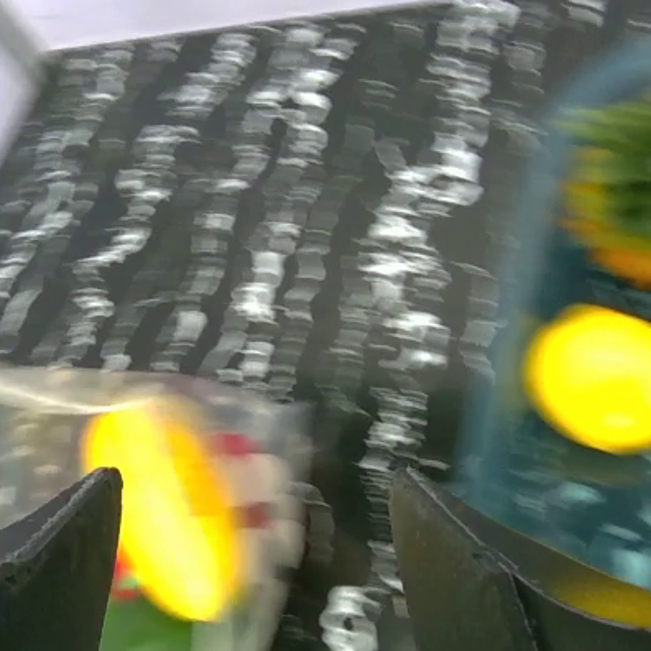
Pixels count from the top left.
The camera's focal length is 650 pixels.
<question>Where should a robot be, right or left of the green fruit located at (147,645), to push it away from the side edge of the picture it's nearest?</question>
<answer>left</answer>
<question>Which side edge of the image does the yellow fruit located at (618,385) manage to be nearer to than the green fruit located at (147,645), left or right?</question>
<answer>right</answer>
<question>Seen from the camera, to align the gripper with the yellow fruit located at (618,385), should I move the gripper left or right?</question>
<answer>right</answer>
